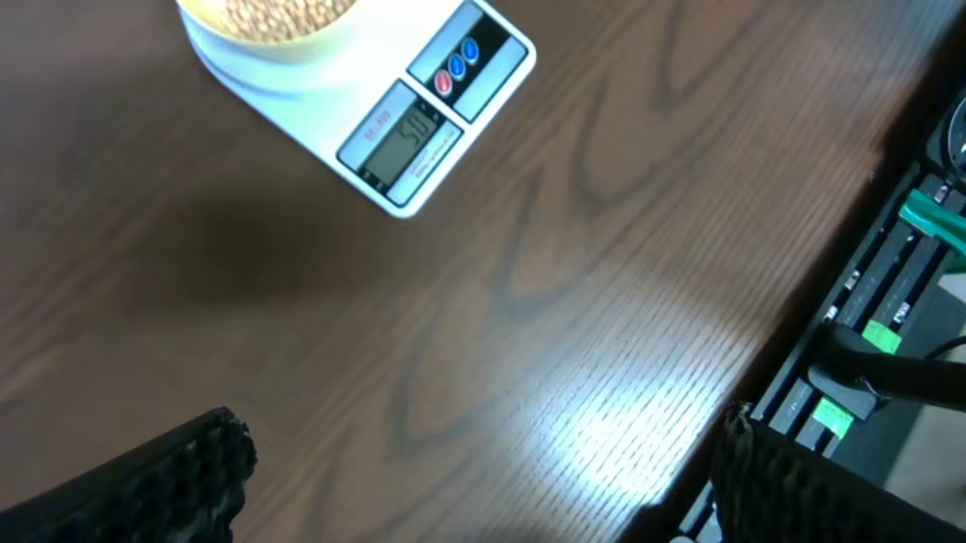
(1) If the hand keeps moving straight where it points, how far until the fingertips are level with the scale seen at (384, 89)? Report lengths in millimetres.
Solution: 269 mm
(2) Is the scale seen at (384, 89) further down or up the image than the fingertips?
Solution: Up
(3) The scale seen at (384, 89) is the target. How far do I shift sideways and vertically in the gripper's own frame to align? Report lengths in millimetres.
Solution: Left by 67 mm / up by 38 mm
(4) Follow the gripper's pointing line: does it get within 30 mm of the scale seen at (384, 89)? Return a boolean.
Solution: False
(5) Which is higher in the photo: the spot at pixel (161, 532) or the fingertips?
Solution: The fingertips
